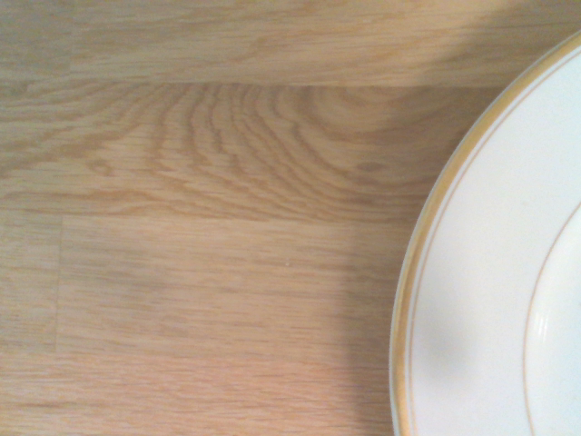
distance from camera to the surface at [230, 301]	20.2 cm
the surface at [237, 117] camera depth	20.6 cm
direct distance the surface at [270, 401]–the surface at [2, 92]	15.3 cm
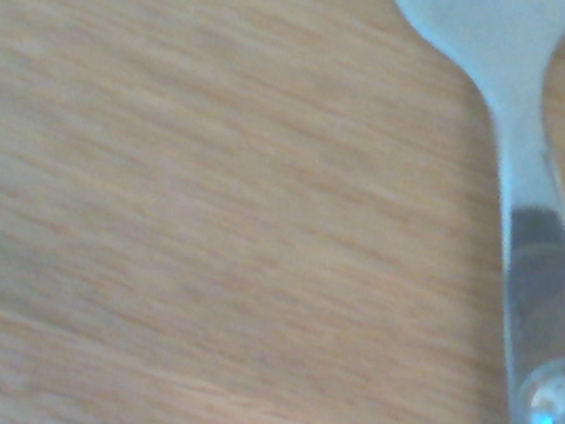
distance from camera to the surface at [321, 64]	15.3 cm
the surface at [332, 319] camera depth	15.4 cm
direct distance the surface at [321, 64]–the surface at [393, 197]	1.8 cm
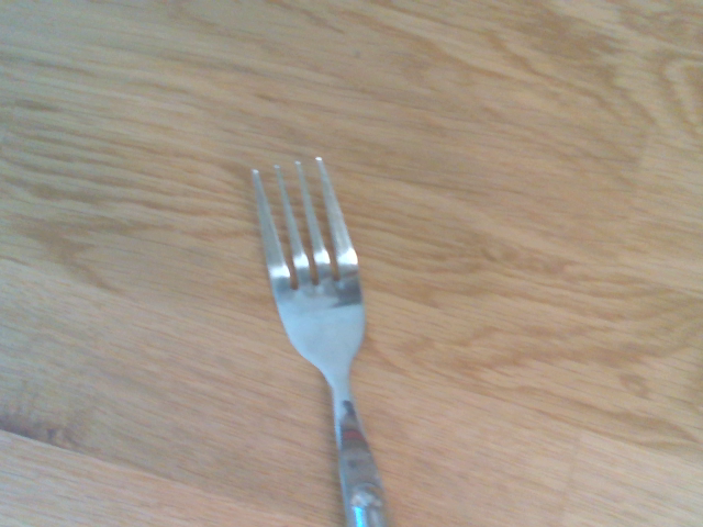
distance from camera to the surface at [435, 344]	21.1 cm
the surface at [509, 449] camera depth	20.9 cm
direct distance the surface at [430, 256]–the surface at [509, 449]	6.5 cm
